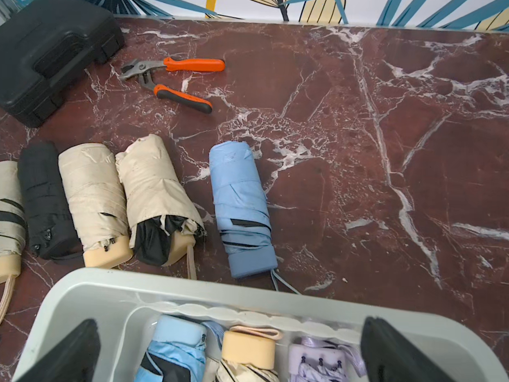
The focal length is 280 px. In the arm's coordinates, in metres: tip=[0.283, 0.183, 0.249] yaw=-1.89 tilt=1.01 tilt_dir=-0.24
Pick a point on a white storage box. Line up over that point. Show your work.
White storage box: at (449, 341)
Going straight down, the gripper lands at: (255, 345)
Offset right in the image ≈ 0.118 m
Offset up in the image ≈ 0.001 m
Image right, in the arm's axes = (cos(yaw), sin(yaw)) = (cos(-1.89), sin(-1.89)) = (-0.314, -0.949)
Image up, in the arm's axes = (-sin(yaw), cos(yaw)) = (0.949, -0.314)
Move = offset right * image right + offset up * image up = 0.118 * (-0.314, -0.949) + 0.001 * (0.949, -0.314) = (-0.036, -0.112) m
New position = tip + move = (0.283, 0.183) + (-0.036, -0.112) = (0.247, 0.071) m
Distance to move = sqrt((-0.036)^2 + (-0.112)^2) = 0.118 m
Lined up already (within 0.02 m)? 0.118 >= 0.02, so no
